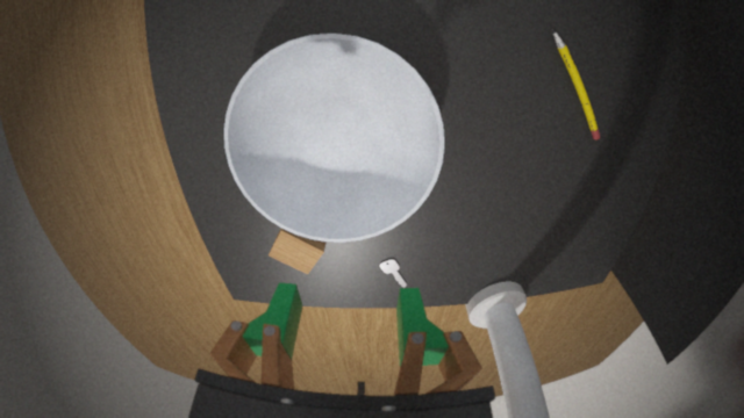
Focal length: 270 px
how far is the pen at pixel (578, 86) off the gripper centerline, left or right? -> right 0.201 m
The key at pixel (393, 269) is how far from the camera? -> roughly 0.308 m
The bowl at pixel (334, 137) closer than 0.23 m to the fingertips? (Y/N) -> Y
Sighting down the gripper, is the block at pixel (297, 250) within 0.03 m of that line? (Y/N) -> N
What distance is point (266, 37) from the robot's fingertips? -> roughly 0.203 m
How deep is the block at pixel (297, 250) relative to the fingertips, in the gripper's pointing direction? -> roughly 0.097 m
